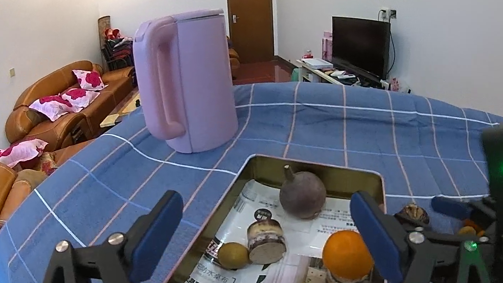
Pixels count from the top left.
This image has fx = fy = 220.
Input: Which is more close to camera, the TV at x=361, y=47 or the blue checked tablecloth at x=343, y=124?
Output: blue checked tablecloth
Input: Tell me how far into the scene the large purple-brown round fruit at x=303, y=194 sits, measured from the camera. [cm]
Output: 19.9
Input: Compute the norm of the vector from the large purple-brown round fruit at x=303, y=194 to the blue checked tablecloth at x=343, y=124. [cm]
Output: 20.1
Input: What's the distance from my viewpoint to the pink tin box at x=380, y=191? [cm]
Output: 18.9
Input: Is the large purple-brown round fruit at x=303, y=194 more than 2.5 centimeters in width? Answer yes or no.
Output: Yes.
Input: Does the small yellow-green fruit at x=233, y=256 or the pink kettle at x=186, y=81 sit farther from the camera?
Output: pink kettle
